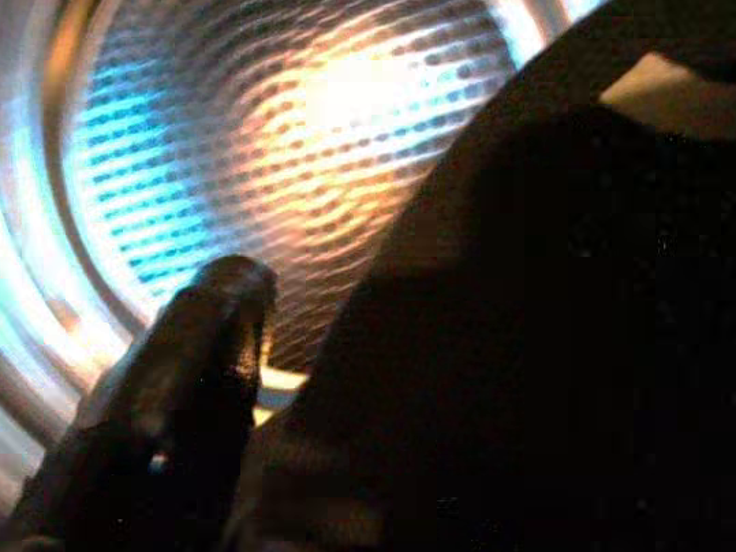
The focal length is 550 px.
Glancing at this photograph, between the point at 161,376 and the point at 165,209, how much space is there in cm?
36.8

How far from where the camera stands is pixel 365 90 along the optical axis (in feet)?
1.203

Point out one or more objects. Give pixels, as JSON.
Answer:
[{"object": "mesh back wall", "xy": [310, 127]}, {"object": "black garment", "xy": [567, 362]}]

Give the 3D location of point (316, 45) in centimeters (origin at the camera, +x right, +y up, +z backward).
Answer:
(-3.4, 15.2, -36.3)

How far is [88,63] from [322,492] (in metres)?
0.410

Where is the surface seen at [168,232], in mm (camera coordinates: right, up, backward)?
(-151, 33, -414)

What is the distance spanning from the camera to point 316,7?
355 mm

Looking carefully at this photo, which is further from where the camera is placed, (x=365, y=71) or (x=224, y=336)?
(x=365, y=71)

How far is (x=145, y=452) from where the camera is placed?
0.222ft

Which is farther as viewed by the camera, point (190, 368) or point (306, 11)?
point (306, 11)

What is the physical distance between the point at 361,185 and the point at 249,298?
0.288 m

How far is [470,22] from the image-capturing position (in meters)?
0.352

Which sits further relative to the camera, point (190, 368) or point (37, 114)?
point (37, 114)

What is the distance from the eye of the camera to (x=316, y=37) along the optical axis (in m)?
0.361

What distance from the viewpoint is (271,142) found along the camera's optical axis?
382 millimetres

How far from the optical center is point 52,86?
382mm

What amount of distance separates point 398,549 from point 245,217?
0.358 m

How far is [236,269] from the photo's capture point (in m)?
0.098
